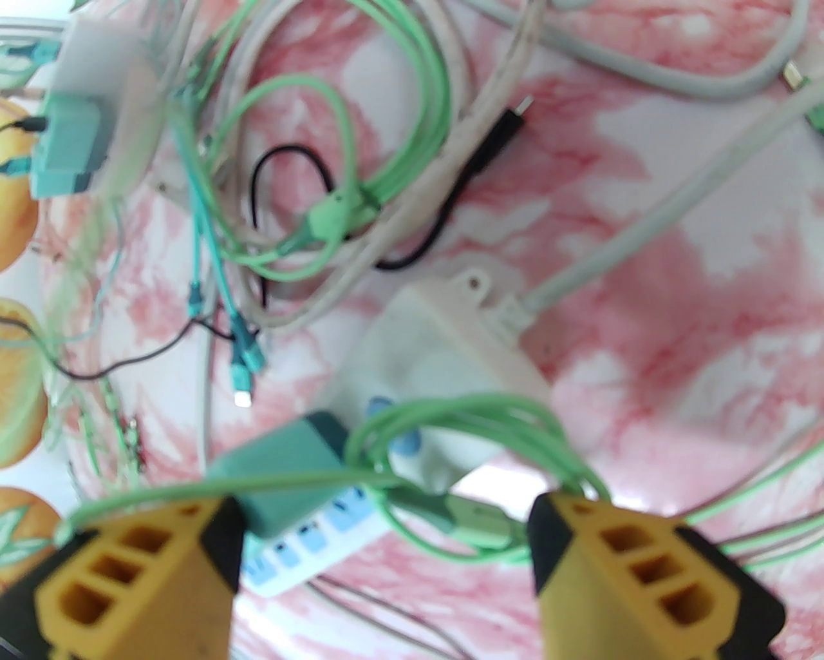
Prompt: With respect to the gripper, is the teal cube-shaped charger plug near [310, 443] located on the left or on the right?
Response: left

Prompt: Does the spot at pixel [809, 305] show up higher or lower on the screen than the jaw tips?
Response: higher

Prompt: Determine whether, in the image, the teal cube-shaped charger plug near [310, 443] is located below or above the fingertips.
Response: above

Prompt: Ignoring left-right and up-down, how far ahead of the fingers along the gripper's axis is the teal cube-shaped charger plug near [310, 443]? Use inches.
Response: 1.1

